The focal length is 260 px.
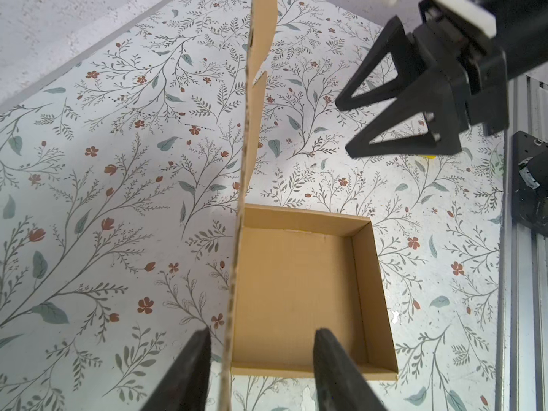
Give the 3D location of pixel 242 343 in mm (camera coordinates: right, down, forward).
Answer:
(-33, 133, 267)

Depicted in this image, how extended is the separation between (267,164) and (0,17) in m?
0.401

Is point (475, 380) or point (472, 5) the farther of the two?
point (475, 380)

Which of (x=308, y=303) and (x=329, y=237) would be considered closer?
(x=308, y=303)

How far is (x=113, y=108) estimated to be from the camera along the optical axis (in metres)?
0.363

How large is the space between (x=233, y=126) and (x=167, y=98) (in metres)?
0.111

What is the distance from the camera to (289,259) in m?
0.311

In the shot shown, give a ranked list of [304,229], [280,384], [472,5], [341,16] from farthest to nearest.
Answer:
1. [341,16]
2. [304,229]
3. [280,384]
4. [472,5]

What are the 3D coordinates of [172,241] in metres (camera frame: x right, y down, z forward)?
(-0.120, 0.040, 0.300)

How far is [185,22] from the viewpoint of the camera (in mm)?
470

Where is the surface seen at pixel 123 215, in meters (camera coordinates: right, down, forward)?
(-0.182, 0.010, 0.303)

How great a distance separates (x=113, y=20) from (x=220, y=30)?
19.7 centimetres

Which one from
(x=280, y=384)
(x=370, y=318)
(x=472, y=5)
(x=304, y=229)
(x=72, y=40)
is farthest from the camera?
(x=72, y=40)

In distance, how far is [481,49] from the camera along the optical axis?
15.8 centimetres

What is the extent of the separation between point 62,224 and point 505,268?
56.9 centimetres

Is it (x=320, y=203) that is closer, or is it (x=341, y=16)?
(x=320, y=203)

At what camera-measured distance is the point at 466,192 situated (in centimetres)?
41.2

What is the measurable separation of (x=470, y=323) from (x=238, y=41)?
543 millimetres

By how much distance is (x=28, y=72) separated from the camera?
37.5 centimetres

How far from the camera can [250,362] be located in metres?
0.259

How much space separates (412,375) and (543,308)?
0.706ft

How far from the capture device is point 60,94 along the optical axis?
35.9 cm

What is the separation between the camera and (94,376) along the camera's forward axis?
0.782 ft
